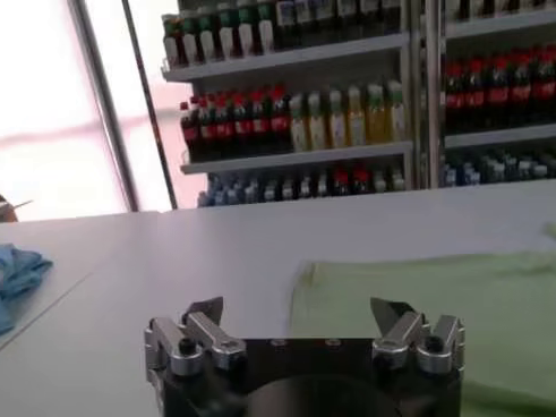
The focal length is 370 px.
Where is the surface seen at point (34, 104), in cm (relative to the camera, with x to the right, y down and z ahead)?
(-143.2, -60.8, 217.6)

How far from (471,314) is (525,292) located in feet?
0.222

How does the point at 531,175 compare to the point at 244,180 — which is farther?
the point at 244,180

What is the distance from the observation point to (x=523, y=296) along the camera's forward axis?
0.369 meters

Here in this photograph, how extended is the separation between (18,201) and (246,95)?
1915 millimetres

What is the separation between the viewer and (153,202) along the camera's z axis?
2.300 m

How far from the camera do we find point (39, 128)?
2225 mm

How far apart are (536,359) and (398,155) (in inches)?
51.25

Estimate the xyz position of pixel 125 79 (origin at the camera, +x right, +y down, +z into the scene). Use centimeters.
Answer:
(-84.4, -70.8, 205.5)

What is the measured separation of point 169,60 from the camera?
140.2 centimetres

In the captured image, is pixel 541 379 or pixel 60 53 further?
pixel 60 53

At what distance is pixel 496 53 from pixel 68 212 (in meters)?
2.477

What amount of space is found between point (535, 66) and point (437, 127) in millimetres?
393

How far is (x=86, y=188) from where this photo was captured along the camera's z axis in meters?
2.326

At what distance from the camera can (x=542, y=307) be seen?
1.152 feet

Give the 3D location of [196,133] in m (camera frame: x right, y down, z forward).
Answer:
(-0.316, -0.291, 1.449)

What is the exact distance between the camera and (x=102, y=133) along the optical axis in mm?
2170

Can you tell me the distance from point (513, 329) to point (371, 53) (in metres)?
1.443

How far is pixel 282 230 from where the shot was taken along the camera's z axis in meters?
0.609

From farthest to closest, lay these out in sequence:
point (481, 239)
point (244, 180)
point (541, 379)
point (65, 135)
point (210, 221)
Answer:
point (65, 135), point (244, 180), point (210, 221), point (481, 239), point (541, 379)

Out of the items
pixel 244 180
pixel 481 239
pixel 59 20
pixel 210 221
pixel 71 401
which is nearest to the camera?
pixel 71 401

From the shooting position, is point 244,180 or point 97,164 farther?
point 97,164

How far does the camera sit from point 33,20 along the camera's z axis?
6.560 ft
